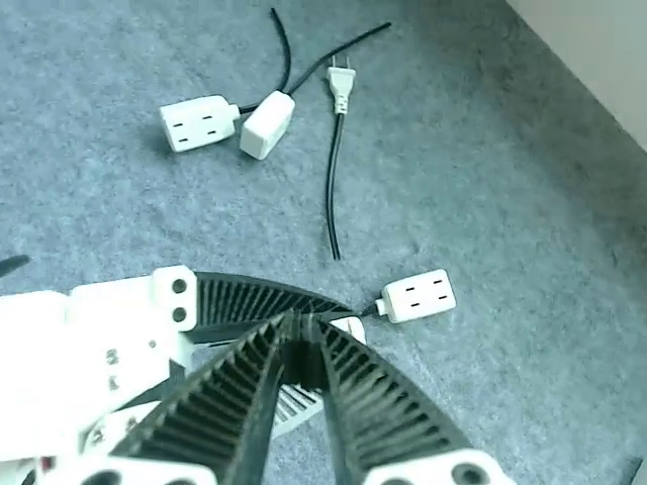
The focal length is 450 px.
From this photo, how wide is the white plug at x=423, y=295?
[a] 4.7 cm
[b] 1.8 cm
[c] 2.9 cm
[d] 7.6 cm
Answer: [c]
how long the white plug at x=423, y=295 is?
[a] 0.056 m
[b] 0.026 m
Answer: [a]
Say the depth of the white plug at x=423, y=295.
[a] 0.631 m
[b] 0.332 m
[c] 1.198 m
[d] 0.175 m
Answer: [b]
